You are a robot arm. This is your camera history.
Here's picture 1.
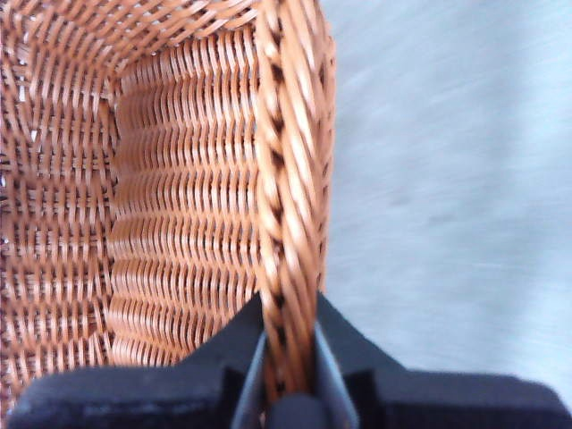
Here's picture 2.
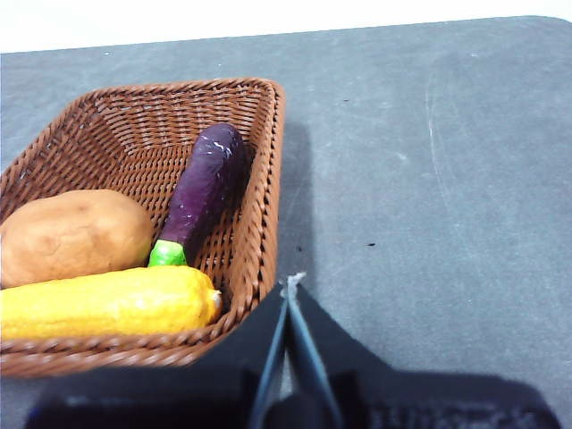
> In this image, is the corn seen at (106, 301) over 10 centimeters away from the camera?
Yes
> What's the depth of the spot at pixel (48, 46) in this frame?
70.2 centimeters
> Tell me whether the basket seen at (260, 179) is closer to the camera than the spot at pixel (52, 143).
Yes
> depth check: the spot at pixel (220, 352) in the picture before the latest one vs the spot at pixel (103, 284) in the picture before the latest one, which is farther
The spot at pixel (103, 284) in the picture before the latest one
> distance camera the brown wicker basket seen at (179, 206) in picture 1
21.1 centimeters
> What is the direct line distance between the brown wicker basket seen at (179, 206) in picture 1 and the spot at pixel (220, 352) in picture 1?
13.7 centimeters
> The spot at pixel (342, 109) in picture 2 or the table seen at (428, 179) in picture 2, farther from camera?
The spot at pixel (342, 109) in picture 2
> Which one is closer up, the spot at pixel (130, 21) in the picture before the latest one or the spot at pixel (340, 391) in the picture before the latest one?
The spot at pixel (340, 391) in the picture before the latest one
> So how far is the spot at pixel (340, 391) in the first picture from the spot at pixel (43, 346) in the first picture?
20.1 centimeters
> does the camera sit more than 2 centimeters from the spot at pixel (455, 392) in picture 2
Yes
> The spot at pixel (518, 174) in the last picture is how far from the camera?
33.7 centimeters
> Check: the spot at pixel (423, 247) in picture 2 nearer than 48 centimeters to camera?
Yes
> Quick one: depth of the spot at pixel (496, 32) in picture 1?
22.8 centimeters
